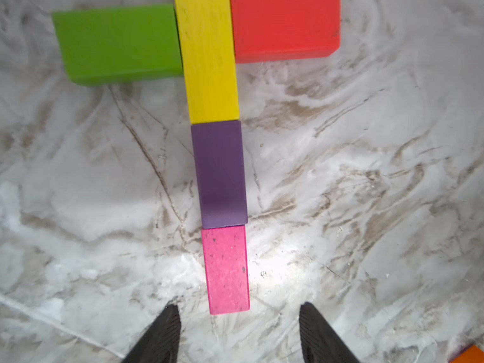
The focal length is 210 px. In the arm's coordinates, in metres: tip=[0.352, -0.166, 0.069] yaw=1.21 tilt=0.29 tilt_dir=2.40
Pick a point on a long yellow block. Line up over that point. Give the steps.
Long yellow block: at (207, 57)
Going straight down, the gripper lands at: (232, 256)
Error right in the image ≈ -0.013 m
Error up in the image ≈ 0.113 m
Image right, in the arm's axes = (cos(yaw), sin(yaw)) = (cos(1.21), sin(1.21)) = (0.353, 0.936)
Image up, in the arm's axes = (-sin(yaw), cos(yaw)) = (-0.936, 0.353)
Move = error right · image right + error up · image up = -0.013 · (0.353, 0.936) + 0.113 · (-0.936, 0.353) = (-0.110, 0.028) m
New position = tip + move = (0.352, -0.166) + (-0.110, 0.028) = (0.242, -0.138) m
Distance to move = √((-0.110)² + 0.028²) = 0.114 m
Lined up before moving (within 0.02 m)? 0.114 ≥ 0.02, so no
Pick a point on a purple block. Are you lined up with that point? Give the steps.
Purple block: at (221, 174)
Going straight down, the gripper lands at: (232, 256)
Error right in the image ≈ -0.007 m
Error up in the image ≈ 0.052 m
Image right, in the arm's axes = (cos(yaw), sin(yaw)) = (cos(1.21), sin(1.21)) = (0.353, 0.936)
Image up, in the arm's axes = (-sin(yaw), cos(yaw)) = (-0.936, 0.353)
Move = error right · image right + error up · image up = -0.007 · (0.353, 0.936) + 0.052 · (-0.936, 0.353) = (-0.051, 0.012) m
New position = tip + move = (0.352, -0.166) + (-0.051, 0.012) = (0.301, -0.154) m
Distance to move = √((-0.051)² + 0.012²) = 0.052 m
Lined up (within 0.02 m)? 0.052 ≥ 0.02, so no
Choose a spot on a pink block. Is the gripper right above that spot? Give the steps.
Pink block: at (227, 269)
Going straight down, the gripper lands at: (232, 256)
Error right in the image ≈ -0.003 m
Error up in the image ≈ -0.009 m
Image right, in the arm's axes = (cos(yaw), sin(yaw)) = (cos(1.21), sin(1.21)) = (0.353, 0.936)
Image up, in the arm's axes = (-sin(yaw), cos(yaw)) = (-0.936, 0.353)
Move = error right · image right + error up · image up = -0.003 · (0.353, 0.936) + (-0.009) · (-0.936, 0.353) = (0.007, -0.006) m
New position = tip + move = (0.352, -0.166) + (0.007, -0.006) = (0.359, -0.172) m
Distance to move = √(0.007² + (-0.006)²) = 0.009 m
Lined up (within 0.02 m)? 0.009 < 0.02, so yes
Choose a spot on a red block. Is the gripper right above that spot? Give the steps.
Red block: at (286, 25)
Going straight down, the gripper lands at: (232, 256)
Error right in the image ≈ 0.031 m
Error up in the image ≈ 0.128 m
Image right, in the arm's axes = (cos(yaw), sin(yaw)) = (cos(1.21), sin(1.21)) = (0.353, 0.936)
Image up, in the arm's axes = (-sin(yaw), cos(yaw)) = (-0.936, 0.353)
Move = error right · image right + error up · image up = 0.031 · (0.353, 0.936) + 0.128 · (-0.936, 0.353) = (-0.109, 0.074) m
New position = tip + move = (0.352, -0.166) + (-0.109, 0.074) = (0.243, -0.092) m
Distance to move = √((-0.109)² + 0.074²) = 0.132 m
Lined up (within 0.02 m)? 0.132 ≥ 0.02, so no
